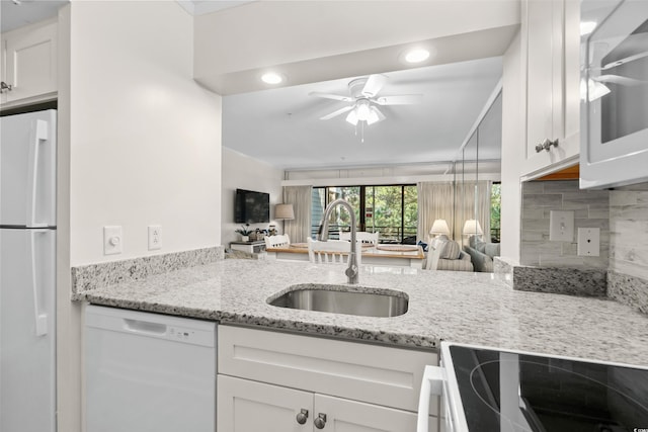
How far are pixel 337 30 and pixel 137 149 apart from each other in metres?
1.06

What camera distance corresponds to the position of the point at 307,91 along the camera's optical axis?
3094 mm

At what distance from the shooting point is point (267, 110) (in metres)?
3.58

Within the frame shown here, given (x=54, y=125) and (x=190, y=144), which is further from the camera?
(x=190, y=144)

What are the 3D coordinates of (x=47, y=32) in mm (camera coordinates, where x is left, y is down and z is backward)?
(1083, -717, -1217)

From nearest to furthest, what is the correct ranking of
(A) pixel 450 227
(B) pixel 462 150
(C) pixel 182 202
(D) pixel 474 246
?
1. (C) pixel 182 202
2. (D) pixel 474 246
3. (B) pixel 462 150
4. (A) pixel 450 227

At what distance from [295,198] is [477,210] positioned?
493 cm

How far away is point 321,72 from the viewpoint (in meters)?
1.61

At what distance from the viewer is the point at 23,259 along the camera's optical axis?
1.17 metres

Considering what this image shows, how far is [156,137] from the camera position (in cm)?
152

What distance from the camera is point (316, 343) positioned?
0.90 metres

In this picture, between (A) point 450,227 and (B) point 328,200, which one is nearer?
(A) point 450,227

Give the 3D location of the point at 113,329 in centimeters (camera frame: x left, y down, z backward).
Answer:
(77, 41, -113)

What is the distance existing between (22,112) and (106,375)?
3.91ft

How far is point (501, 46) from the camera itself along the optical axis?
4.49 ft

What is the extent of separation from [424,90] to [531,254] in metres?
2.26

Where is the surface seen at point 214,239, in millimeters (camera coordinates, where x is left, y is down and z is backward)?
(687, 146, -1946)

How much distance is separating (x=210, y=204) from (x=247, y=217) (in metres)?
4.06

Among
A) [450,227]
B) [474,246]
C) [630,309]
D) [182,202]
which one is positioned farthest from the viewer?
[450,227]

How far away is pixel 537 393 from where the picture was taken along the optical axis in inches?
23.3

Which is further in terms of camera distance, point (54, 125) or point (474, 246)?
point (474, 246)

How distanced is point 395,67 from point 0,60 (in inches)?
68.6

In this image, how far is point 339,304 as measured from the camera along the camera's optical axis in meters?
1.44
